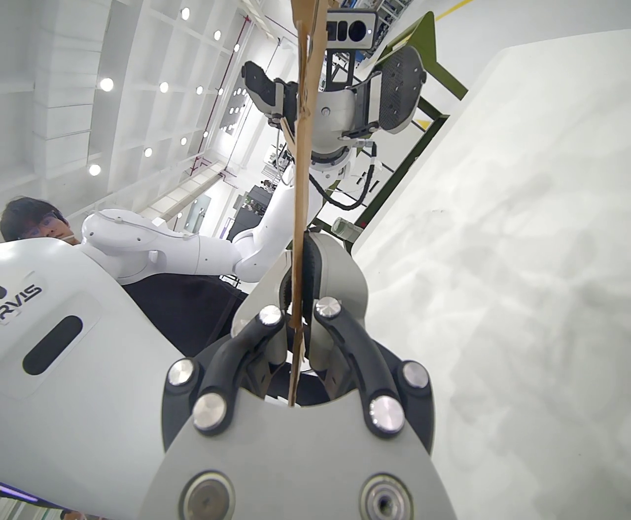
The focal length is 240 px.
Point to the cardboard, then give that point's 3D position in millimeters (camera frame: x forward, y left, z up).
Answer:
(302, 173), at (110, 2, 35)

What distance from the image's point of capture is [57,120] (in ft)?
9.075

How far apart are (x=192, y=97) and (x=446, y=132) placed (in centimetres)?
612.0

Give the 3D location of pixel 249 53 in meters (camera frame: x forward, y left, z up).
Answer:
(5.560, 1.363, 4.681)

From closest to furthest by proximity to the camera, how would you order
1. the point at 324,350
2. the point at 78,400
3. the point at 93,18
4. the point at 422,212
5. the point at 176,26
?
the point at 324,350
the point at 78,400
the point at 422,212
the point at 93,18
the point at 176,26

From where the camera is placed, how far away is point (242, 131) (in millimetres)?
5743

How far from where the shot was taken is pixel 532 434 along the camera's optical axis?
19.4cm

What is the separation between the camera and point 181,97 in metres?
4.773

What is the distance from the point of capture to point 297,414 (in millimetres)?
56

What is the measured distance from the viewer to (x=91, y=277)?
0.964 ft

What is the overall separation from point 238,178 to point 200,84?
213.7 cm

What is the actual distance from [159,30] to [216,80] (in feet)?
6.569

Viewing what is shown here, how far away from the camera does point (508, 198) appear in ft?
1.065

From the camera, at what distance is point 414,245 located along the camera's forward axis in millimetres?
482

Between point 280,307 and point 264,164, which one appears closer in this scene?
point 280,307

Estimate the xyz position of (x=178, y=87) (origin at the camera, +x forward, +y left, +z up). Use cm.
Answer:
(453.3, 250.9, 313.7)

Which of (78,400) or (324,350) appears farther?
(78,400)

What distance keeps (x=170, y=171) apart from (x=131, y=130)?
1397mm
